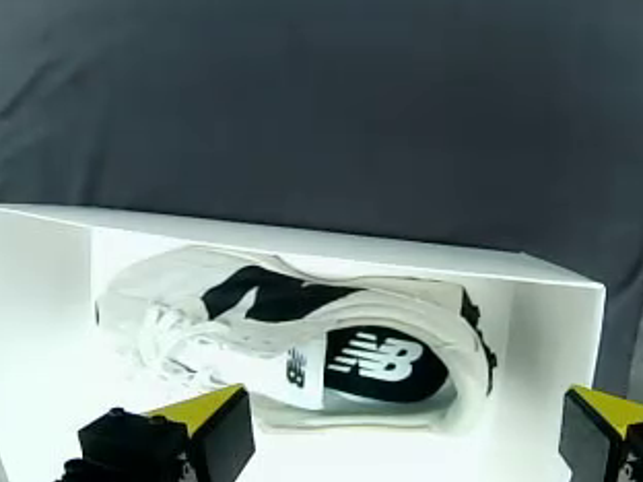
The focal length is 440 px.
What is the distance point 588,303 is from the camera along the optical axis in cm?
16.9

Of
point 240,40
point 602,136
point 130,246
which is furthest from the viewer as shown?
point 130,246

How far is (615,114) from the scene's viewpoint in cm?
27.4

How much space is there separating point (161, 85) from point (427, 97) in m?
0.225

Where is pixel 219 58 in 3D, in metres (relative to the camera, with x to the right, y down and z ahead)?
(-0.090, -0.148, 0.334)

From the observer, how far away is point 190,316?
268 millimetres

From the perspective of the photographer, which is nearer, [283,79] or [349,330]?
[349,330]

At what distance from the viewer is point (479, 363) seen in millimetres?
221

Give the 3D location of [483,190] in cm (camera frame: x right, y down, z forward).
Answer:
(11.7, -3.7, 30.0)

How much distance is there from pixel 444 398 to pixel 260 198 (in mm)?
196

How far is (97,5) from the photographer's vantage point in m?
0.359

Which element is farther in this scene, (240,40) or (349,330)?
(240,40)

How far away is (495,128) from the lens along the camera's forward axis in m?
0.295

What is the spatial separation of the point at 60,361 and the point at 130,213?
0.486 feet

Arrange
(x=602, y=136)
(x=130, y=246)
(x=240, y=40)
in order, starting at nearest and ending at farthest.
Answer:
(x=602, y=136)
(x=240, y=40)
(x=130, y=246)

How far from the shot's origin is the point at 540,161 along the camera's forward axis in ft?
0.950

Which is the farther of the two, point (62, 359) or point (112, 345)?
point (62, 359)

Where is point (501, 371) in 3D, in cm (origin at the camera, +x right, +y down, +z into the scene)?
(13.4, 10.2, 30.2)

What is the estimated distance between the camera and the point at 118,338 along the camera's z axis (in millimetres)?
296

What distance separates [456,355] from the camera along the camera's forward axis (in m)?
0.224

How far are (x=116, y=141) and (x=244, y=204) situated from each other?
143 mm

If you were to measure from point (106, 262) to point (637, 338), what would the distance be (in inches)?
18.24

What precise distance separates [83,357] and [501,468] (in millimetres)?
374
